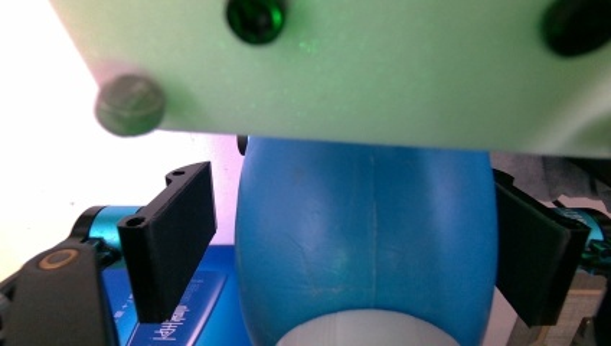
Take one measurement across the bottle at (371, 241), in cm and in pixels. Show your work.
True size ≈ 5.6 cm
Endpoints: (237, 241), (496, 241)
Apparent size = 496 - 237 = 259 px
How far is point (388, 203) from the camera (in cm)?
6.1
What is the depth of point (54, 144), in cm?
30.7
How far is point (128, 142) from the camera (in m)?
0.303
